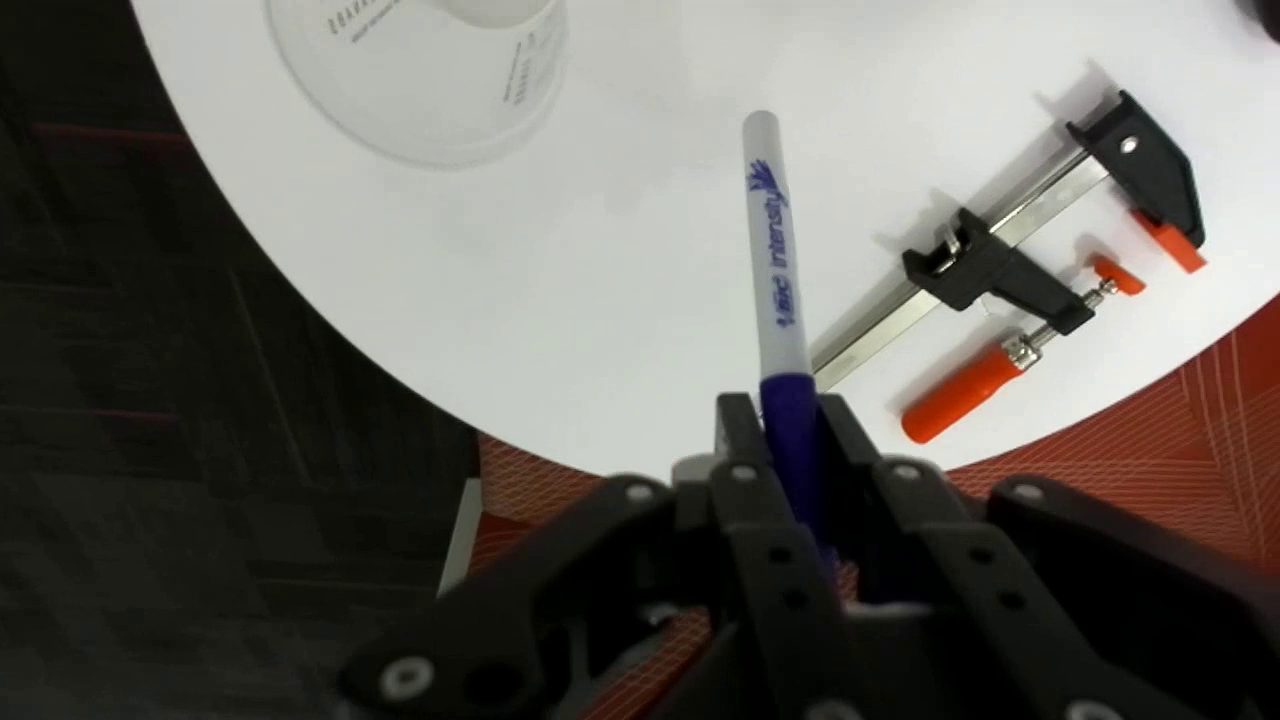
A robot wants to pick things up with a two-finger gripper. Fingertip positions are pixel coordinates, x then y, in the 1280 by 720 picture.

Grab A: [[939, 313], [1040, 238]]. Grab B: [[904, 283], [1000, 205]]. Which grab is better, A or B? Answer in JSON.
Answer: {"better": "A", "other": "off_balance"}

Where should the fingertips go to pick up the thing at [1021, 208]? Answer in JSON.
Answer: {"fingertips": [[946, 315], [1041, 241]]}

